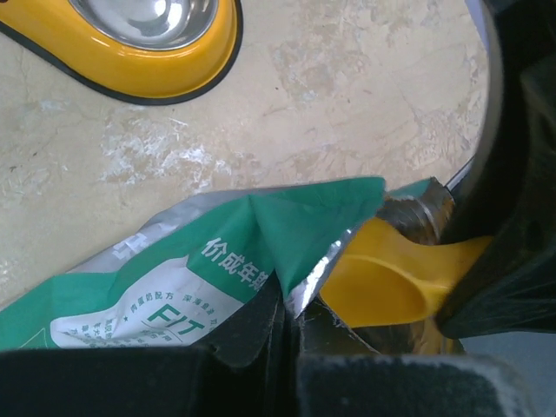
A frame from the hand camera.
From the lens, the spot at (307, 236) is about 13 centimetres away.
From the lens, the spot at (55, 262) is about 36 centimetres away.
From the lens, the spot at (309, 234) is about 13 centimetres away.
